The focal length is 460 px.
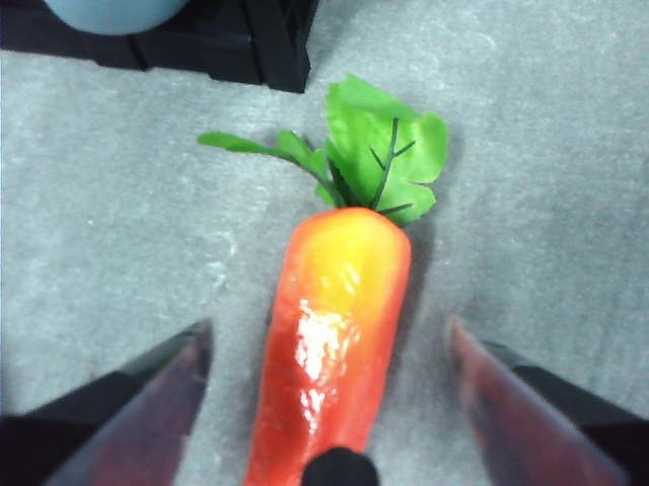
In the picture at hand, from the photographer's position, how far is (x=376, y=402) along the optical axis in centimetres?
13.6

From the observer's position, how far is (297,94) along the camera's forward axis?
0.195 meters

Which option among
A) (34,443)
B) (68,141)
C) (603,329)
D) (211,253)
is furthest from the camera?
(68,141)

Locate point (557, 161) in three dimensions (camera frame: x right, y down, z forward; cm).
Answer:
(8.3, -3.0, 17.0)

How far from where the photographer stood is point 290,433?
0.398 ft

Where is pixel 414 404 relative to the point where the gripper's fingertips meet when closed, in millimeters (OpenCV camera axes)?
(27, 27, 15)

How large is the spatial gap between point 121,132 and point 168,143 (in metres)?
0.023

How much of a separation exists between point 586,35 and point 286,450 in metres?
0.191

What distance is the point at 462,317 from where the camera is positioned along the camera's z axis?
15.6 cm

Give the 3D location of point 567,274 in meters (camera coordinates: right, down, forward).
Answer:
(0.080, 0.011, 0.156)

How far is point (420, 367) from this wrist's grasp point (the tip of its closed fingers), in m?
0.038

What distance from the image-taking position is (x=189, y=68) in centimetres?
20.1

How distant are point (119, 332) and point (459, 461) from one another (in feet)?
0.412

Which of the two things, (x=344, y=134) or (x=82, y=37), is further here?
(x=82, y=37)

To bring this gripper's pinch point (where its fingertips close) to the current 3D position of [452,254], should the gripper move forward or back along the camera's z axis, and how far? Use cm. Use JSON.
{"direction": "forward", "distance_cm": 2.9}

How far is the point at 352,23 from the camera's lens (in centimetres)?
20.2

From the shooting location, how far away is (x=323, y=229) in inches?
5.18

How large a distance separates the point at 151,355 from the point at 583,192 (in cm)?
15.0

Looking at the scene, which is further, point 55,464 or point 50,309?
point 50,309

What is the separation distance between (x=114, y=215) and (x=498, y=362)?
154 mm

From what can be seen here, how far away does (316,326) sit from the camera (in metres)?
0.125

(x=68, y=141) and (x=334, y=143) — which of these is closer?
(x=334, y=143)

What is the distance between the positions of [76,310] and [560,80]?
0.677 ft

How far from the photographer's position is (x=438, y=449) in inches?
5.66

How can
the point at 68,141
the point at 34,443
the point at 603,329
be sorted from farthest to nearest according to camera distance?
1. the point at 68,141
2. the point at 603,329
3. the point at 34,443

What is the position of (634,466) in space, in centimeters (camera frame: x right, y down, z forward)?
(4.4, 3.3, 6.6)

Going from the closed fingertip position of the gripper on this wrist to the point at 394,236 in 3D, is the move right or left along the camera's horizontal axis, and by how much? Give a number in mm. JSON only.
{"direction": "right", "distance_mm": 18}
